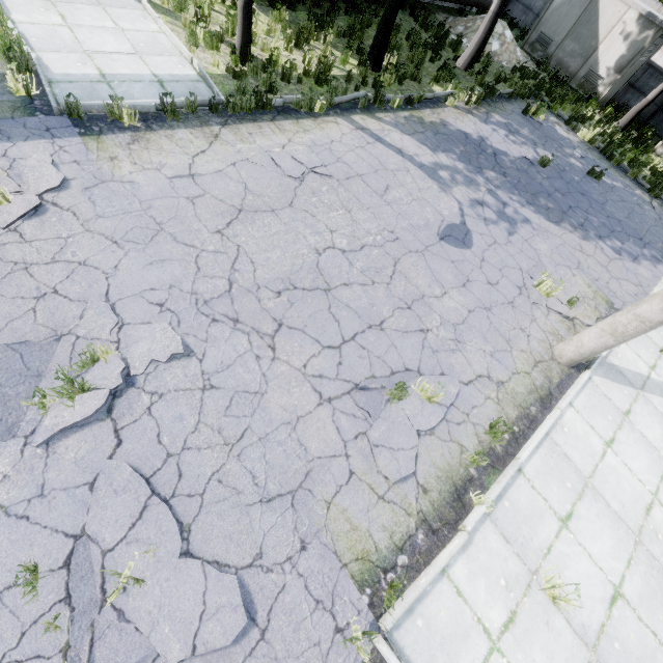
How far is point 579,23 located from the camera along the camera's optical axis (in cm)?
1654

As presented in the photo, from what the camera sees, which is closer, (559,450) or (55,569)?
(55,569)

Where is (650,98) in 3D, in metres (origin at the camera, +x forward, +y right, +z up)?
(15.25, 14.63, 10.72)

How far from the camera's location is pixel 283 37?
381 inches

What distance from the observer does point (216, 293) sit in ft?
16.4

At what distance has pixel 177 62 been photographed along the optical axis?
7.65m

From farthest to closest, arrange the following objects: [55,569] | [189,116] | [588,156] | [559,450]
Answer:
[588,156] > [189,116] > [559,450] > [55,569]

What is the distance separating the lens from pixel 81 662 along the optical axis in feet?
9.15

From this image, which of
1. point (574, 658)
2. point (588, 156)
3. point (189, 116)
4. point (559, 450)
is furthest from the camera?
point (588, 156)

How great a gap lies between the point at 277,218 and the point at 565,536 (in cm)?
684

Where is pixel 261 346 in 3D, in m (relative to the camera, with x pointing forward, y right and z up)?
(4.79, -1.00, -0.21)

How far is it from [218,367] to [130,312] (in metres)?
1.39

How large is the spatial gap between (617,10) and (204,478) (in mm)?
25074

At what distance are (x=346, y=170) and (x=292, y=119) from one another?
1.91 m

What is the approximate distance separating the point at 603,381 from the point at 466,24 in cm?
1854

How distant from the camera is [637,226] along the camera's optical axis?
1126 centimetres

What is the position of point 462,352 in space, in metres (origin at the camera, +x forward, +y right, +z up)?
(5.93, 2.34, -0.37)

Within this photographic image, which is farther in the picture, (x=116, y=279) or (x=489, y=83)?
(x=489, y=83)

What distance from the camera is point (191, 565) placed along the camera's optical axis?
332 centimetres

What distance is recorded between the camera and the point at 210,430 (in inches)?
159

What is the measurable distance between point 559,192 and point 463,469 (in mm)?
10288

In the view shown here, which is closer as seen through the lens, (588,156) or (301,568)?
(301,568)

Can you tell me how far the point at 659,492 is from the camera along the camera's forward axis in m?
5.74
